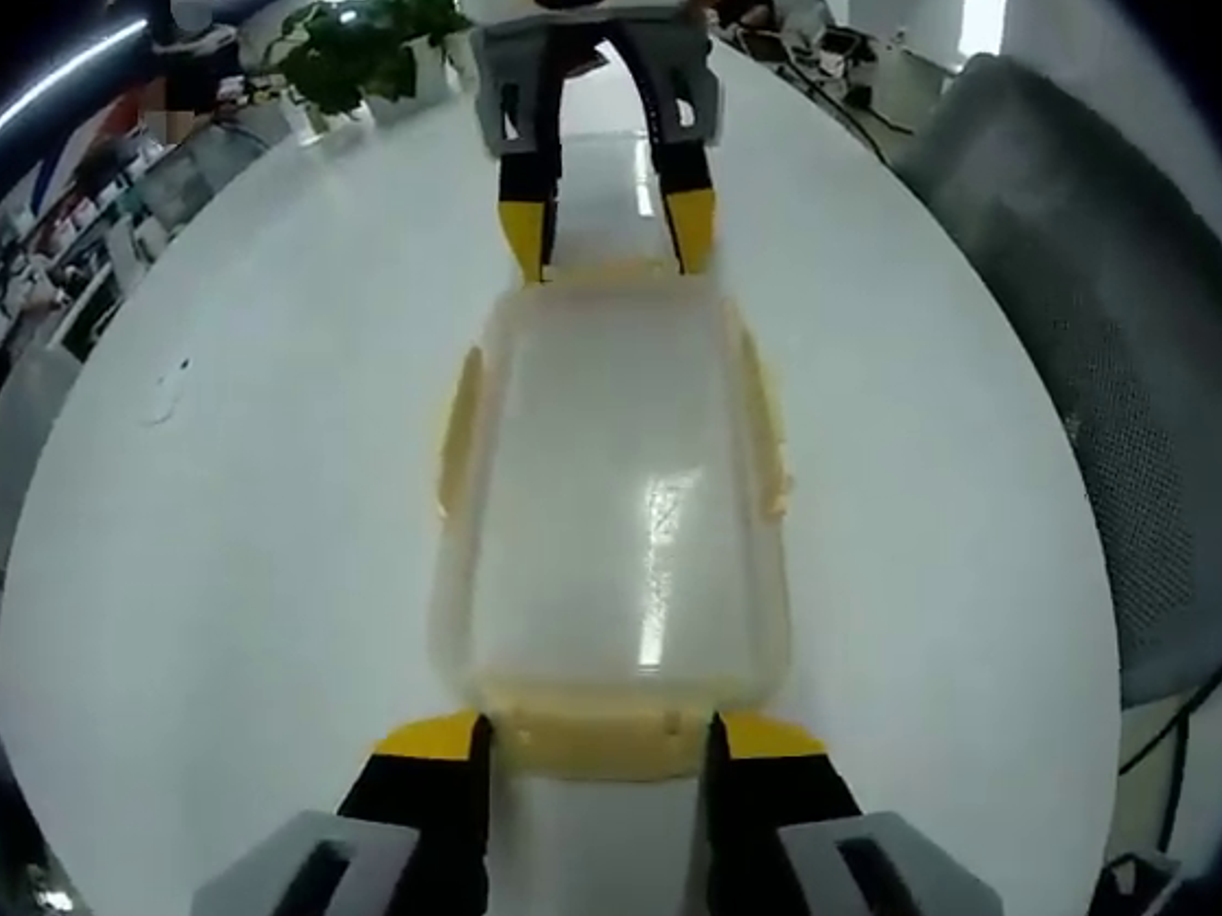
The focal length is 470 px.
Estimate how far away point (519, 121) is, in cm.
14.0
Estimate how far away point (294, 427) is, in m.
0.194
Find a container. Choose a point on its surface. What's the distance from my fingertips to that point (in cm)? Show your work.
Where the fingertips would meet: at (612, 678), depth ≈ 12.4 cm
Container: at (611, 593), depth ≈ 13.3 cm
Ahead = object depth - fingertip depth = 13.3 - 12.4 = 0.9 cm
Right of the fingertips ≈ -0.1 cm
Down from the fingertips ≈ -2.3 cm
Distance = sqrt(ahead^2 + right^2 + down^2) = sqrt(0.9^2 + (-0.1)^2 + (-2.3)^2) = 2.5 cm
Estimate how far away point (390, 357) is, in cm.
20.5
